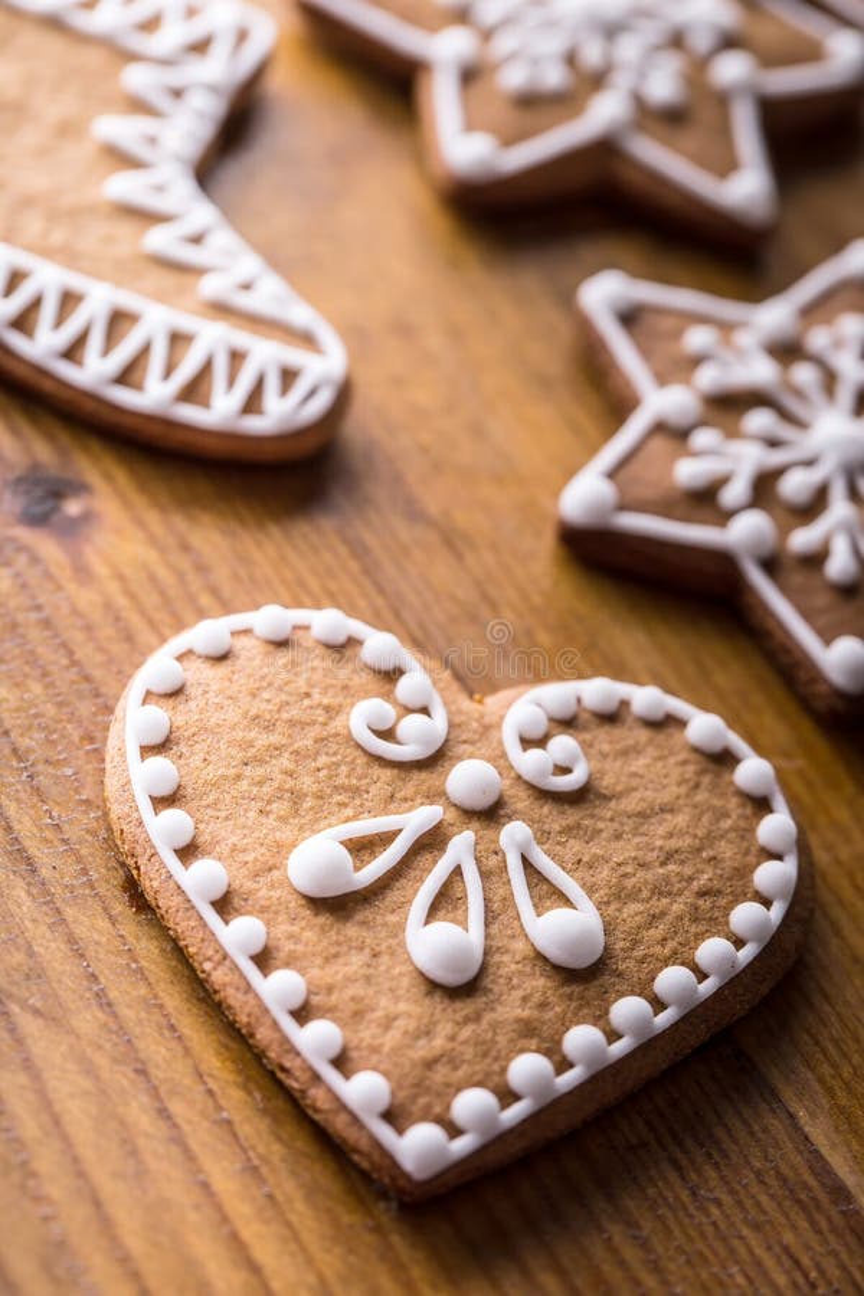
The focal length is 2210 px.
Input: The length of the white icing teardrop shape at (337,863) is what?
Output: 1.7 cm
Input: What width must the gripper clear to close on the white icing teardrop shape at (337,863)?
Output: 0.7 cm
Input: What's the depth of the white icing teardrop shape at (337,863) in this frame?
Output: 22.6 cm
